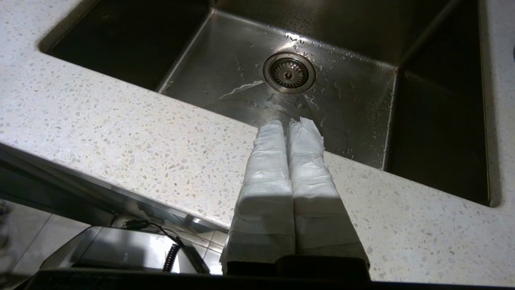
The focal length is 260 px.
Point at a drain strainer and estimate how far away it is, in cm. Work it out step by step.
Position in the image: (288, 69)
Endpoints: (263, 73), (315, 73)
Apparent span = 315 - 263 = 52 px
Physical span: about 11.7 cm
Depth = focal length * physical span / apparent span = 260 * 11.7 / 52 = 58.5 cm
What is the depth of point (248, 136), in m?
0.244
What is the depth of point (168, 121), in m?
0.244
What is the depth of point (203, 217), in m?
0.207
